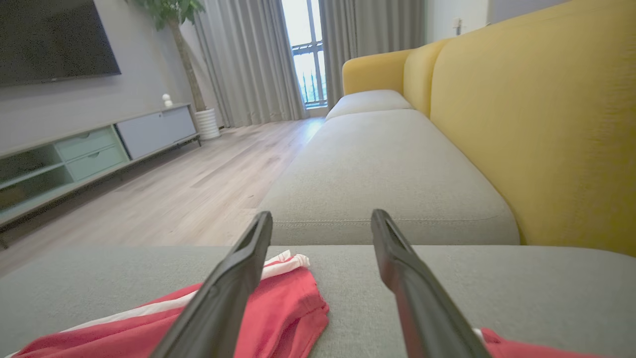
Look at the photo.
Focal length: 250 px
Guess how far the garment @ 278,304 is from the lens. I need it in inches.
About 10 inches from the camera.
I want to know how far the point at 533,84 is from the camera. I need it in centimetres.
Maybe 43 centimetres.
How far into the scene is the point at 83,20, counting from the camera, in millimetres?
Its depth is about 1863 millimetres.
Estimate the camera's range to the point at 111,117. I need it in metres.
Around 2.17 metres.
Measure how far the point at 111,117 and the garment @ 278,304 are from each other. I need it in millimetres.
I'd say 2799 millimetres.
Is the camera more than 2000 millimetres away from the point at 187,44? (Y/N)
Y
